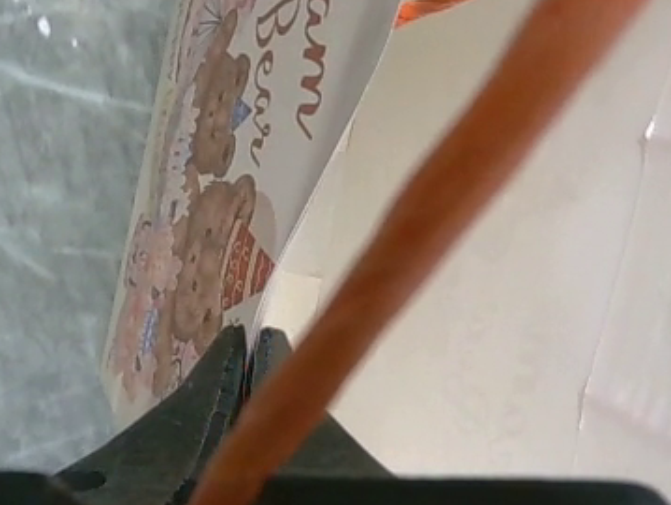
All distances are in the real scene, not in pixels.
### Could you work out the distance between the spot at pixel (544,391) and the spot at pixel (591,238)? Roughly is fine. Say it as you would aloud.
Five centimetres.

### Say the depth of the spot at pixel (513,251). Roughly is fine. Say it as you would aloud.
Twenty-four centimetres.

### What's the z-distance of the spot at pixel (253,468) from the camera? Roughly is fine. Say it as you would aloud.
Eight centimetres.

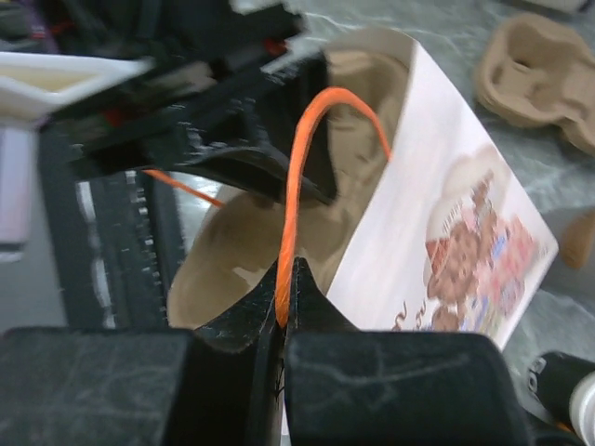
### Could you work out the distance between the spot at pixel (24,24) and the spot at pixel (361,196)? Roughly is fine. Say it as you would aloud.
Forty-nine centimetres.

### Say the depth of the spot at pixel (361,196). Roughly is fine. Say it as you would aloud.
Twenty centimetres.

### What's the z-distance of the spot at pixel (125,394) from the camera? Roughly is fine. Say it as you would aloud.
Three centimetres.

